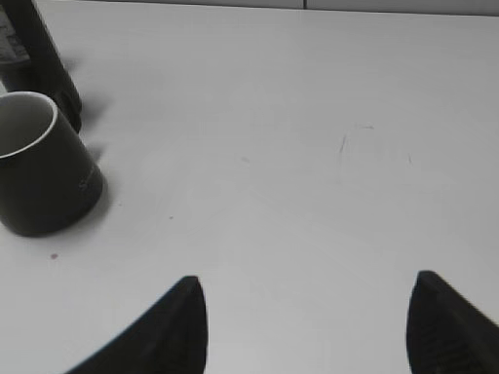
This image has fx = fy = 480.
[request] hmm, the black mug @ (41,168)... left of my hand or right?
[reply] left
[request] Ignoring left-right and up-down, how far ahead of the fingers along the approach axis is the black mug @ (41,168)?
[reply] 9.9 in
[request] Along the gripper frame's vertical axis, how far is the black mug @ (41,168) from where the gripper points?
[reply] down 1.8 in
